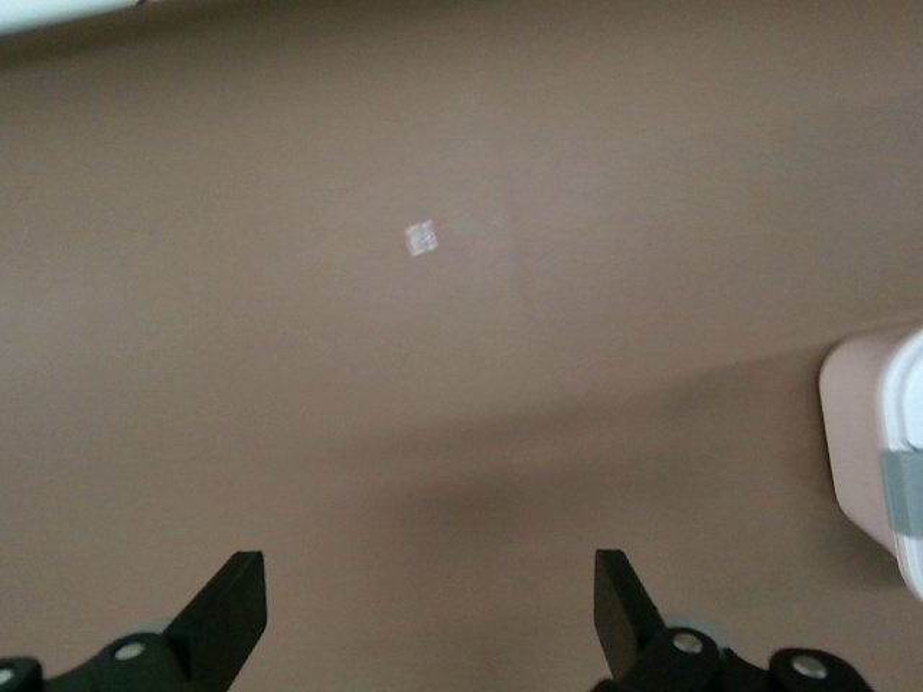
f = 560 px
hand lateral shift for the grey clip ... Right: 33.2 centimetres.
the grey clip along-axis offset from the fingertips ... 24.2 centimetres.
